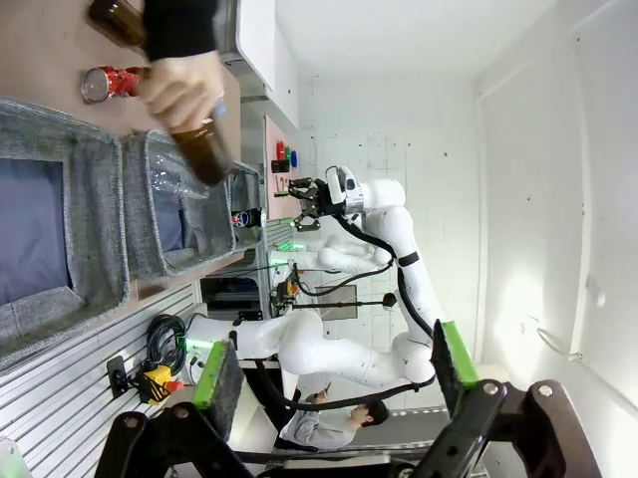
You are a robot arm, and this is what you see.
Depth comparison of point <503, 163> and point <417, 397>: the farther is point <417, 397>.
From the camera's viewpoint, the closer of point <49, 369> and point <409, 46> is point <49, 369>.
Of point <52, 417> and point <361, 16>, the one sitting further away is point <361, 16>.
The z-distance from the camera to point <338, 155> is 3.20 meters.
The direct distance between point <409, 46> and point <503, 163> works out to 1.25 meters.
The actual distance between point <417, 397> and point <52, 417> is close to 3.68 meters.
